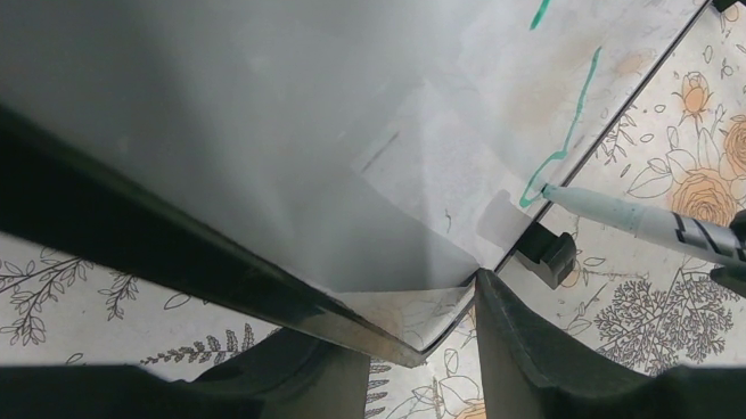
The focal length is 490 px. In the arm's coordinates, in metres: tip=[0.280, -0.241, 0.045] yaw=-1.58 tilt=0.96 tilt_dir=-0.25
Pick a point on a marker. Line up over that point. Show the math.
Marker: pixel (691, 236)
Spot straight below the gripper: (426, 277)
Gap right in the image ≈ 0.059 m
Gap up in the image ≈ 0.013 m
Image right, in the arm's axes = (cos(yaw), sin(yaw)) = (cos(-1.58), sin(-1.58)) = (-0.009, -1.000)
Image up, in the arm's axes = (-sin(yaw), cos(yaw)) = (1.000, -0.009)
Move = gap right × image right + gap up × image up = 0.059 × (-0.009, -1.000) + 0.013 × (1.000, -0.009) = (0.012, -0.059) m
Goal = tip + move = (0.280, -0.241) + (0.012, -0.059) = (0.292, -0.300) m
Length of the move = √(0.012² + (-0.059)²) = 0.060 m
Lined up to begin with (within 0.02 m)? 0.060 ≥ 0.02, so no
